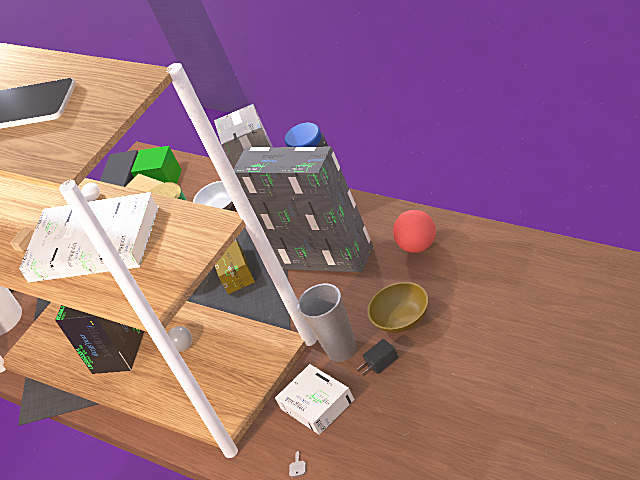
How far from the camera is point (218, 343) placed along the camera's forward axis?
2.02m

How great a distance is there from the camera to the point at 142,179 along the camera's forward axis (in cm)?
227.4

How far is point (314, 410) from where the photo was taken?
1836 mm

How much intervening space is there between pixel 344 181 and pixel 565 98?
1.51 m

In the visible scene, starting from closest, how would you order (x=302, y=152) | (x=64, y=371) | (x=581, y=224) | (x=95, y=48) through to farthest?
(x=302, y=152) → (x=64, y=371) → (x=581, y=224) → (x=95, y=48)

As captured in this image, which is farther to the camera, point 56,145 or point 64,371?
point 64,371

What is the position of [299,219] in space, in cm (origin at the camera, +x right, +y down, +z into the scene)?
(-3.2, -3.2, 199.8)

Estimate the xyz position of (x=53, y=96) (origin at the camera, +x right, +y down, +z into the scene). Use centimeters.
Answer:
(-34.0, -18.3, 165.8)

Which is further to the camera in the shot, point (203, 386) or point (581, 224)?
point (581, 224)

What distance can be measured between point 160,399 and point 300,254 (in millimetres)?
317

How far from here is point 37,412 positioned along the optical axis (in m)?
2.06

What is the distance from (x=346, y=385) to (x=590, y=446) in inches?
14.94

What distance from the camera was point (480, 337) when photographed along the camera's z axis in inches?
73.70

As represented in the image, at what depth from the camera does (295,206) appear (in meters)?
1.98

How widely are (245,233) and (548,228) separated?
105.7 cm

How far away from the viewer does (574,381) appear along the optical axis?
176.2 centimetres

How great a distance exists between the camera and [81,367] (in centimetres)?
208.1
